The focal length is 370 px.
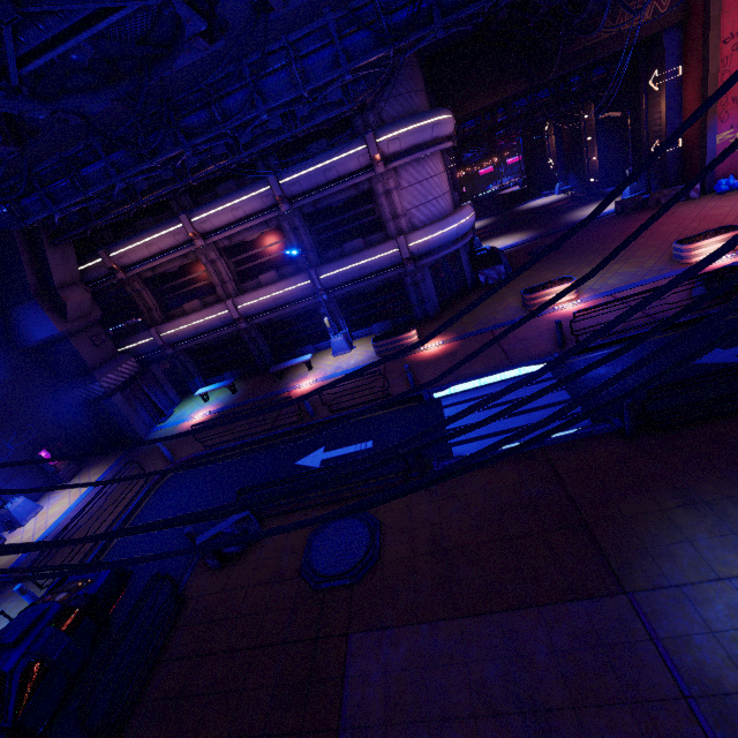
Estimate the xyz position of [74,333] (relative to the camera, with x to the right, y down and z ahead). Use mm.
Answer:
(-14896, -1778, 18656)

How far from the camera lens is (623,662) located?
5.42 metres

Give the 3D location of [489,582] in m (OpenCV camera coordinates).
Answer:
(2.31, 4.10, 7.07)

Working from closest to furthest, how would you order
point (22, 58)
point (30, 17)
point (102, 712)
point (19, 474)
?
point (30, 17)
point (22, 58)
point (102, 712)
point (19, 474)

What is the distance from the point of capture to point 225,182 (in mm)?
18250

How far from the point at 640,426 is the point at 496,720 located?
23.3ft

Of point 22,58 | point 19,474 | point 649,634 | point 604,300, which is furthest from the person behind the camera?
point 19,474

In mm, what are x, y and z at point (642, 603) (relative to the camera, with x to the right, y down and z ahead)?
(4415, 3783, 5949)

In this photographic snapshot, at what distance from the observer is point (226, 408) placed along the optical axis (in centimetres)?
1939

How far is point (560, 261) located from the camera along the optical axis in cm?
2120

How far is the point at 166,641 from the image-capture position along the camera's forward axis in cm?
842

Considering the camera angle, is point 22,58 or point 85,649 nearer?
point 22,58

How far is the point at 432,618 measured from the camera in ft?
22.5

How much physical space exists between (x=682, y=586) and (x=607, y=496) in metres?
1.98

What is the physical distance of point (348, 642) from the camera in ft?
23.0

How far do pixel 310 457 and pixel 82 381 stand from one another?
46.5ft

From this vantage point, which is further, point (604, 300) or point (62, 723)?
point (604, 300)

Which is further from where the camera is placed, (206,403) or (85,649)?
(206,403)

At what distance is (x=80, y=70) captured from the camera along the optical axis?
9086 mm

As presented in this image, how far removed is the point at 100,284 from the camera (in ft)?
66.9

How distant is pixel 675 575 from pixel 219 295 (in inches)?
839

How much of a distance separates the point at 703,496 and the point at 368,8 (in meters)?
13.6

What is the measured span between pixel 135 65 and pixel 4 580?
11.9 m
